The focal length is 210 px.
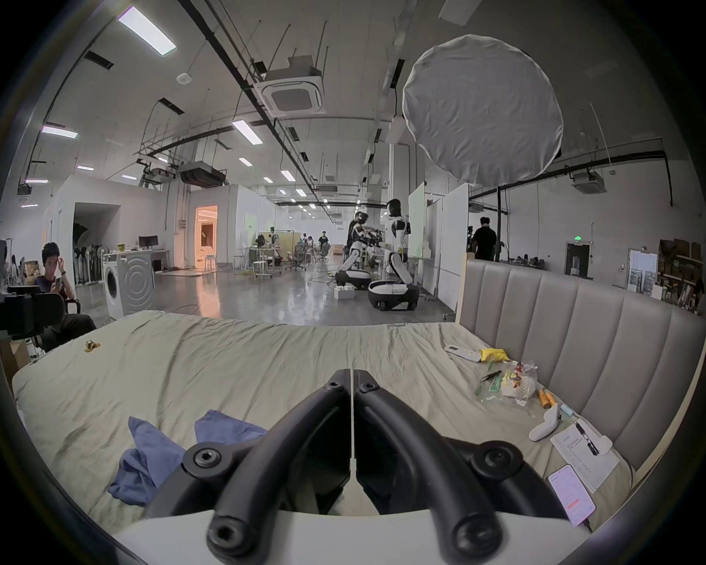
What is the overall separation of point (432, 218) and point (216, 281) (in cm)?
504.7

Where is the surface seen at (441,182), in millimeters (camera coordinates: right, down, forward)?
(3004, -3430, 6211)

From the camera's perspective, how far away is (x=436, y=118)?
0.78m

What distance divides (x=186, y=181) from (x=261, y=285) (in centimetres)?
491.9

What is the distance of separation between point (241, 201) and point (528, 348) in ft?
24.91

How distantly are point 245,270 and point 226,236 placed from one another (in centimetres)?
145.4

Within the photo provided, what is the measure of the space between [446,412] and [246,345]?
70.7 cm

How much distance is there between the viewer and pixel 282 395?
1.541ft

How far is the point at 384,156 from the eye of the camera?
6.17 m

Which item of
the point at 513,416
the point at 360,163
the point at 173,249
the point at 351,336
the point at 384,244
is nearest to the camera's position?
the point at 513,416

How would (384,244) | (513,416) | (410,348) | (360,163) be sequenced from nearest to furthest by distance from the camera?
(513,416) → (410,348) → (384,244) → (360,163)

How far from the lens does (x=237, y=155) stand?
5.86 metres

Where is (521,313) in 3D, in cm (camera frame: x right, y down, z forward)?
(58.3, 10.5, 56.6)

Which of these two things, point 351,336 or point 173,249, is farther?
point 173,249

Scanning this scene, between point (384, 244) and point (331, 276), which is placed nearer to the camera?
point (384, 244)

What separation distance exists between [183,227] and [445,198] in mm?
7974

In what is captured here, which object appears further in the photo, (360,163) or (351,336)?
(360,163)

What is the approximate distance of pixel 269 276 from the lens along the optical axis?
5057mm

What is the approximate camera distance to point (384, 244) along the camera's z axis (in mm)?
2622

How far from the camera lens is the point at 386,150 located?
5963 millimetres

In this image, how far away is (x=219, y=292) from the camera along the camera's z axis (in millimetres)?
3492

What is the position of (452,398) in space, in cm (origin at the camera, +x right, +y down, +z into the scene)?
(26.5, 30.8, 46.3)

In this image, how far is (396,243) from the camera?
2634 mm
